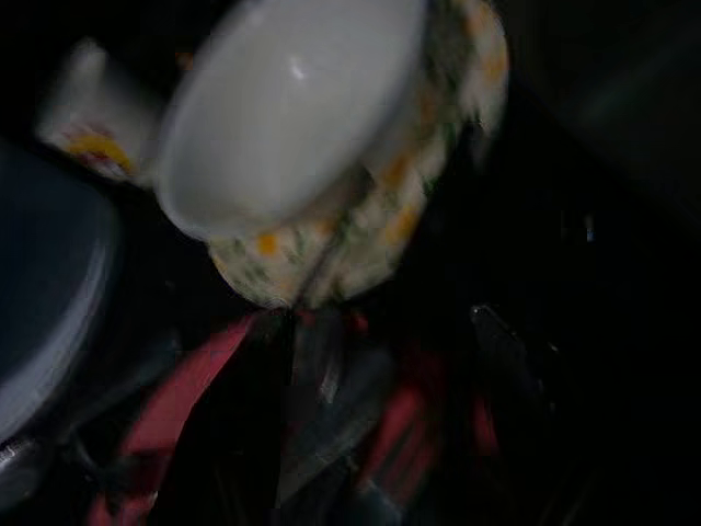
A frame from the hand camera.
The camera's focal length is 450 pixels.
The z-distance from the camera to point (386, 447) is 12.6 centimetres.
Going straight from point (261, 178) to point (386, 447) covers 17.5 centimetres.
In this photo, of point (19, 487) and point (261, 178), the one closer to the camera is point (261, 178).
Along the camera's viewing axis, point (326, 297) is 20.5 centimetres out.
The distance between the camera and point (483, 56) comes out to 21.0 centimetres.
